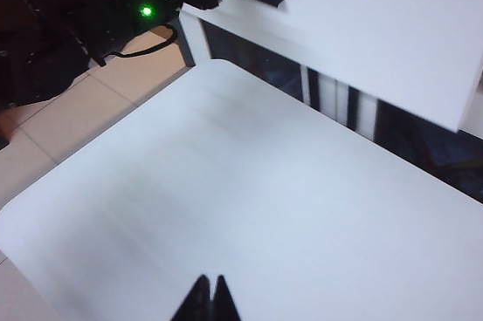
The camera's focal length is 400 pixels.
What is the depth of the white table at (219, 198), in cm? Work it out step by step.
Real span: about 64.5 cm
Edge pixels: (14, 198), (471, 198)
Span in pixels = 471 - 14 = 457 px
Distance = focal length * real span / span in pixels = 400 * 64.5 / 457 = 56.5 cm
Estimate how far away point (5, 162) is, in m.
1.722
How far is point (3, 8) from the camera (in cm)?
188.5
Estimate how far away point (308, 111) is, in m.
0.630
